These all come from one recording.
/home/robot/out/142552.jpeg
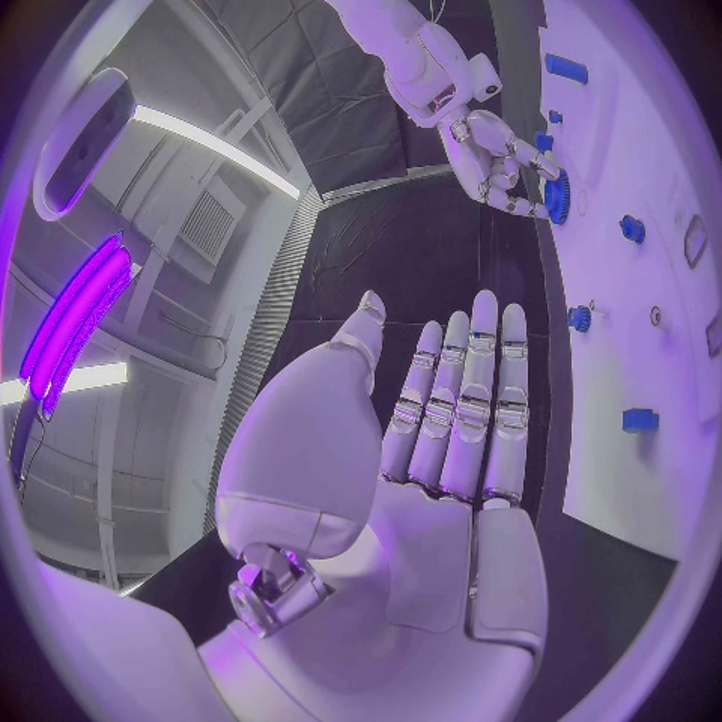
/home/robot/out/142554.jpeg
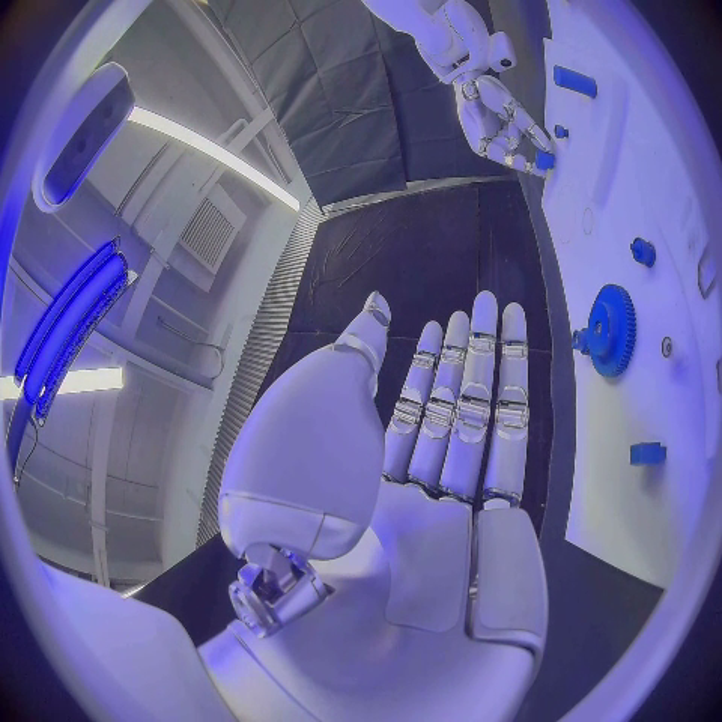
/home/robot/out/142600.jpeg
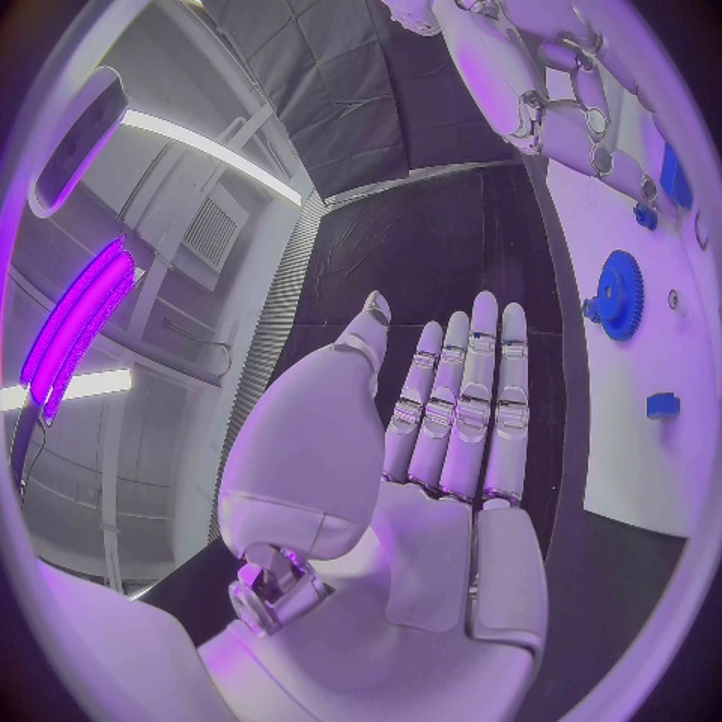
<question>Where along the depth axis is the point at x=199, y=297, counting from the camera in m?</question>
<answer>1.60 m</answer>
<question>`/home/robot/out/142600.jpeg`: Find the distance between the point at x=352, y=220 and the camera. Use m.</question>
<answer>1.21 m</answer>
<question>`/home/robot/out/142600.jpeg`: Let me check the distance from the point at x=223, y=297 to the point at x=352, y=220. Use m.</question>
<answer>1.48 m</answer>
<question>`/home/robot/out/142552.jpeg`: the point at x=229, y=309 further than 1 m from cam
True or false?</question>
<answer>true</answer>
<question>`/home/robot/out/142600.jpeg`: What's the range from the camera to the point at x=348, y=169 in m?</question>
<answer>1.12 m</answer>
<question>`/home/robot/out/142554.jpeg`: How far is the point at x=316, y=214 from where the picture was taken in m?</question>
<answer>1.57 m</answer>
